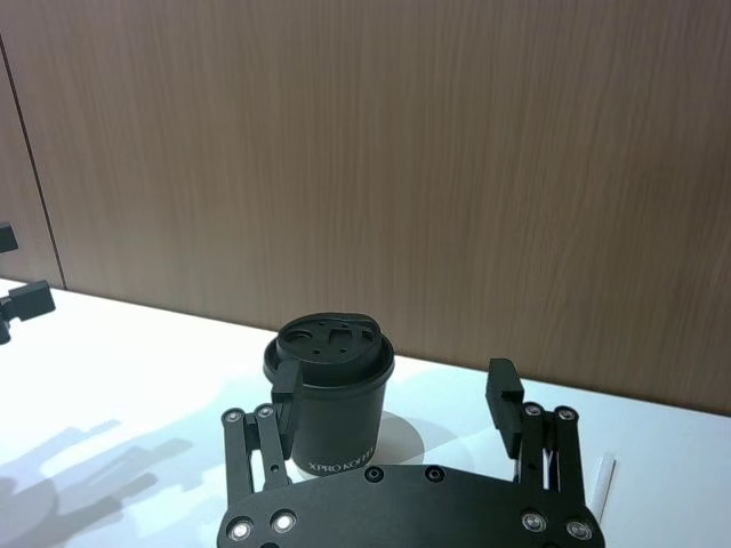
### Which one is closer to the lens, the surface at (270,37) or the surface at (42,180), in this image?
The surface at (270,37), I think.

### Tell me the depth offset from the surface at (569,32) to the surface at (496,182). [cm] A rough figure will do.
My estimate is 6 cm.

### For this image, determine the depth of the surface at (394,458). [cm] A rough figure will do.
I'd say 35 cm.

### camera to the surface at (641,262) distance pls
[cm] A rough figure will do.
Around 37 cm.

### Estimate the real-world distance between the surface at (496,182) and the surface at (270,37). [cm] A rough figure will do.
My estimate is 24 cm.

